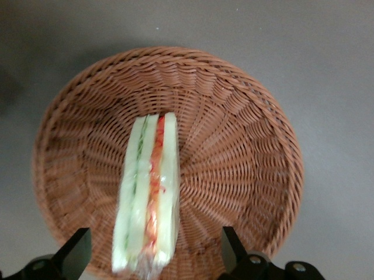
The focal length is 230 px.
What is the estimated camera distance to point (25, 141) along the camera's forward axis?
29.2cm

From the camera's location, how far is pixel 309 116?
27.3 cm

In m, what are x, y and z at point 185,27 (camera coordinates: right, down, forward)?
(-0.003, -0.131, 0.255)

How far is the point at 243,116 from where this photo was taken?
0.251m

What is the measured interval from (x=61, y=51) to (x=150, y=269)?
10.04 inches

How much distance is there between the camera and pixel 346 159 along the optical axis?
11.19 inches

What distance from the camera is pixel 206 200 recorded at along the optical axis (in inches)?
11.21

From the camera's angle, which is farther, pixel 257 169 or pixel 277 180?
pixel 257 169

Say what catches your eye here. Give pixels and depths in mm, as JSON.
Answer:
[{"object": "sandwich", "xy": [148, 192], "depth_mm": 197}]

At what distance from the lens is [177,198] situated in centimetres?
20.7

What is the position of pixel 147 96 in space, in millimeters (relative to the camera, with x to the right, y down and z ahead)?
(-47, -53, 257)

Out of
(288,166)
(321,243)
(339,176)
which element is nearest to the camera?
(288,166)

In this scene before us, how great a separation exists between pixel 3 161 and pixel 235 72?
31.7 centimetres

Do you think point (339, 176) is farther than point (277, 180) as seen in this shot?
Yes

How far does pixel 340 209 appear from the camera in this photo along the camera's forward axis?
300 millimetres

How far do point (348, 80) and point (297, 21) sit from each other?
9.1 cm

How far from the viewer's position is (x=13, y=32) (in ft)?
0.860

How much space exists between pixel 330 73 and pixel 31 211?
0.427 meters
